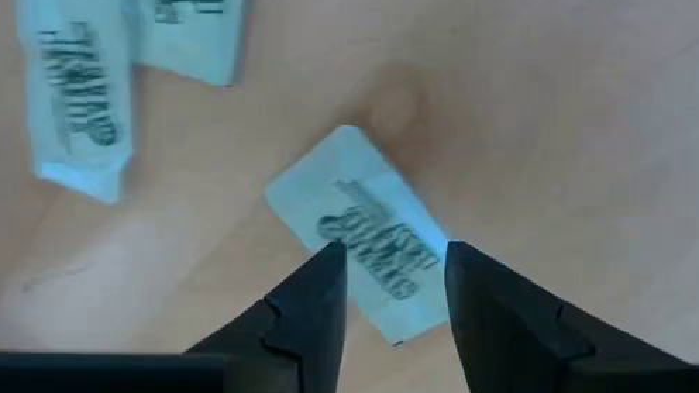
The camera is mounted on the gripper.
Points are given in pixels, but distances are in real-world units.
the spot at (120, 203) ↔ the spot at (437, 21) distance	10.4 cm.
the spot at (213, 62) ↔ the spot at (695, 385) distance	11.0 cm.
the spot at (438, 333) ↔ the spot at (283, 20) distance	9.6 cm.
